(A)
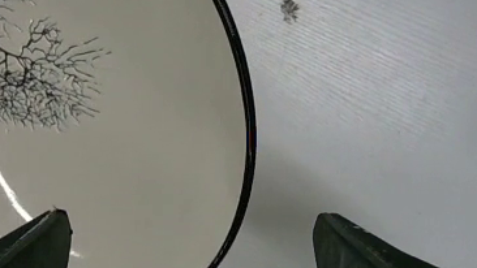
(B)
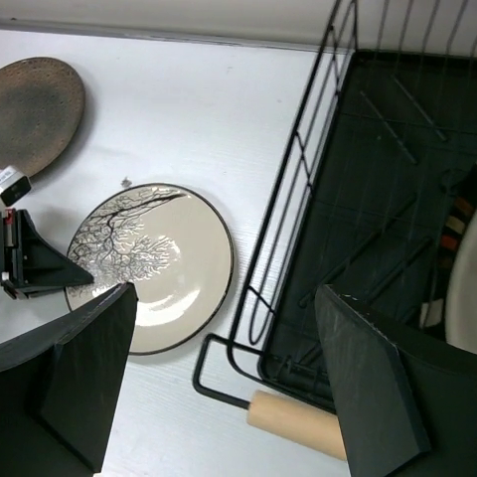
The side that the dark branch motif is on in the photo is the left.
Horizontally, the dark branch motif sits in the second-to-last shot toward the left.
